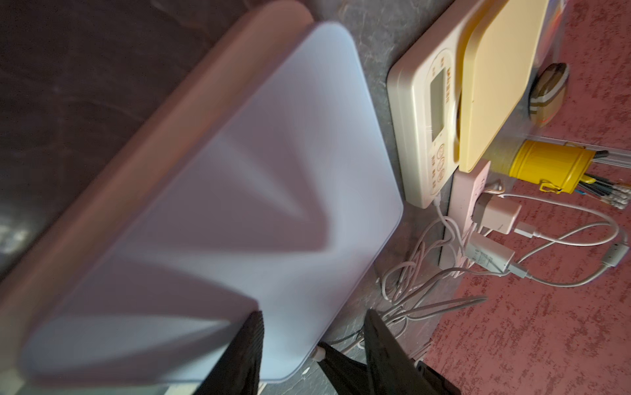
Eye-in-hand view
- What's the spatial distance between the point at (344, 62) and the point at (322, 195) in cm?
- approximately 4.8cm
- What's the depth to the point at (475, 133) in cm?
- approximately 18.9cm
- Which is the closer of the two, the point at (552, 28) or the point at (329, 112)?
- the point at (329, 112)
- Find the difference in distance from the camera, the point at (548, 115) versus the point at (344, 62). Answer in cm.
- approximately 36.1cm
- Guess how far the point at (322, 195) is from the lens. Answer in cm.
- approximately 9.5cm
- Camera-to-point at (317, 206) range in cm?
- approximately 9.5cm
